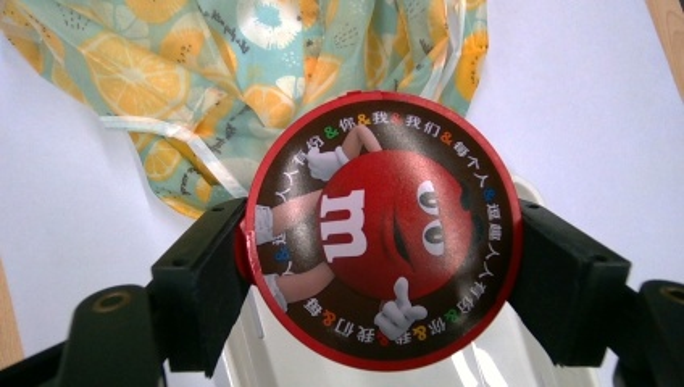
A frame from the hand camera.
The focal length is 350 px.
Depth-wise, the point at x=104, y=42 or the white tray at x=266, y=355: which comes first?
point at x=104, y=42
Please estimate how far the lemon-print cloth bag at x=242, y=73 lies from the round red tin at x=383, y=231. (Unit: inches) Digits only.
7.6
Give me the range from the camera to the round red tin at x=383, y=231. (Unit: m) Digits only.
0.082
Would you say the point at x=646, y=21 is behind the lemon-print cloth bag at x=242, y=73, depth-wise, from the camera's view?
yes
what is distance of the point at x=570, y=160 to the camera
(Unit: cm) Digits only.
26.9
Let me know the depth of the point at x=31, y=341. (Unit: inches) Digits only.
8.2
